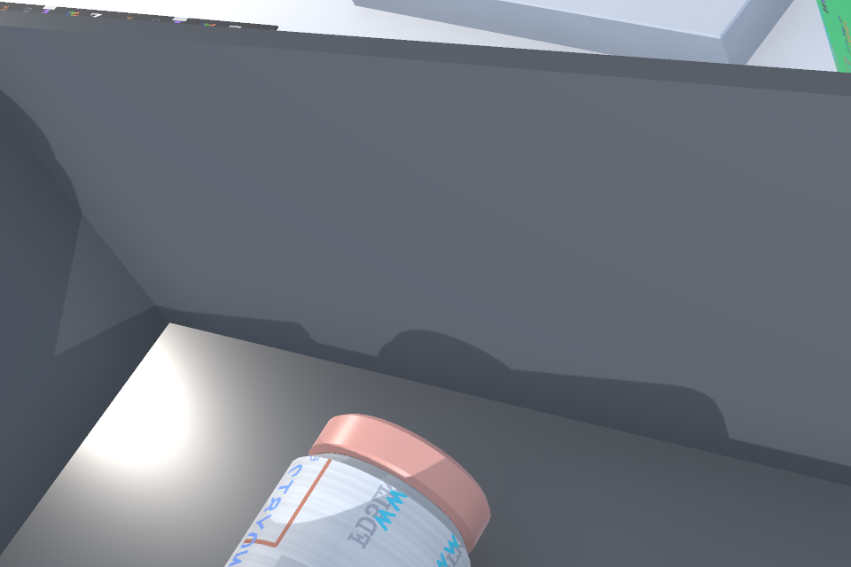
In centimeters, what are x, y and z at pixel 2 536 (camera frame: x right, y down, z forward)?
(-16.1, 9.6, 60.2)

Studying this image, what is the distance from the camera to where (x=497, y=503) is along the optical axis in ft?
1.72

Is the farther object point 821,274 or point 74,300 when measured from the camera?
point 74,300

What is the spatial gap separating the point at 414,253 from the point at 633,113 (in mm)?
130

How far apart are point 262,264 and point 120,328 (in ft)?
0.32

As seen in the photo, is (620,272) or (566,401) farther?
(566,401)

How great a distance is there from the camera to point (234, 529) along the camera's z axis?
1.849 ft

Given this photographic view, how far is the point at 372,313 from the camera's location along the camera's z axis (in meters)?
0.55

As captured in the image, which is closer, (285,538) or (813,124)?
(813,124)

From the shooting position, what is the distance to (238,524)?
0.56 metres

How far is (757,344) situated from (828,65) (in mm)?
202

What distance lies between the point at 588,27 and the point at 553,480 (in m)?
0.22

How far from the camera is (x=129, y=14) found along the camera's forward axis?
80.8 centimetres

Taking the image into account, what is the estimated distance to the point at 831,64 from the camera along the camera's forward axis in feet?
1.98

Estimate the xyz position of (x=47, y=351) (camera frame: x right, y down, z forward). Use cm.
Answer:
(-14.5, 2.6, 60.6)

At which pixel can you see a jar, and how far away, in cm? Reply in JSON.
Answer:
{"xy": [368, 504], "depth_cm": 46.4}

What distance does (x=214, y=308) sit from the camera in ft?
2.03

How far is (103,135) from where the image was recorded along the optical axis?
54.6cm
